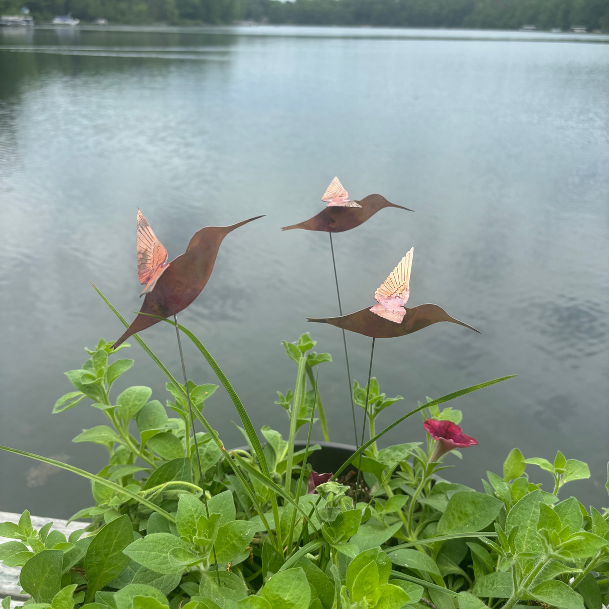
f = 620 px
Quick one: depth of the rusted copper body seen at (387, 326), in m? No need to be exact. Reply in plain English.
The camera is separated from the rusted copper body seen at (387, 326) by 0.51 meters.
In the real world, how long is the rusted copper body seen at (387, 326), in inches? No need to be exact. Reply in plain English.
The physical length of the rusted copper body seen at (387, 326) comes to roughly 5 inches.
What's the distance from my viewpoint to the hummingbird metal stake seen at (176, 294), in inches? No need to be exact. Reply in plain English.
The distance between the lens and the hummingbird metal stake seen at (176, 294) is 18 inches.
